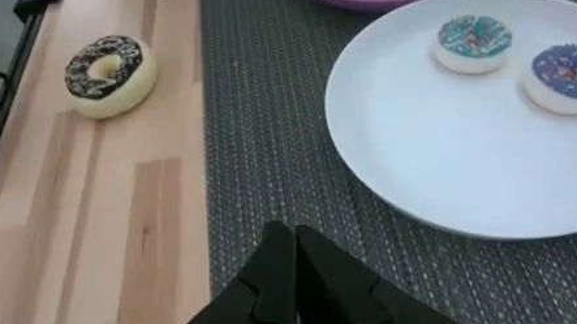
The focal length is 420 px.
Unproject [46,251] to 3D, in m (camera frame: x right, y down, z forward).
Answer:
(-0.175, 0.065, 0.291)

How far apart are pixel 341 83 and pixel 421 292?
14.7 cm

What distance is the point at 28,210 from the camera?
0.315m

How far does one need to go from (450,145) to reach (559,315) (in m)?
0.111

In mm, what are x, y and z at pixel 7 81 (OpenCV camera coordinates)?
(-288, -83, 412)

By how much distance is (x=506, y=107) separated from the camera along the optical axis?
288mm

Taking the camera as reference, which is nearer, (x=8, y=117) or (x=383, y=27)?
(x=383, y=27)

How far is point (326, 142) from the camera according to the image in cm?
30.3

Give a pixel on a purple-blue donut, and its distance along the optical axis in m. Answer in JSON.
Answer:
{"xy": [576, 76], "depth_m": 0.273}

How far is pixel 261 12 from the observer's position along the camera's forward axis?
0.397 metres

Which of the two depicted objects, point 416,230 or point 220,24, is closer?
point 416,230

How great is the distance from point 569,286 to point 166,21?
1.268ft

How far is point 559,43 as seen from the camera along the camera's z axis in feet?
0.991

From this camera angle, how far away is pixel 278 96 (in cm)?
33.5

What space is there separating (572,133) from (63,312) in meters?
0.337

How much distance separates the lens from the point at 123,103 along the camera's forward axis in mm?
343

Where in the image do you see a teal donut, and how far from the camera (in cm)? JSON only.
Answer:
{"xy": [472, 40], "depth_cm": 30.4}

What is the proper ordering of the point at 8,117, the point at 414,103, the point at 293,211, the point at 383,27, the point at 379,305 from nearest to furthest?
the point at 379,305 < the point at 293,211 < the point at 414,103 < the point at 383,27 < the point at 8,117

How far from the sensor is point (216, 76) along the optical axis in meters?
0.361
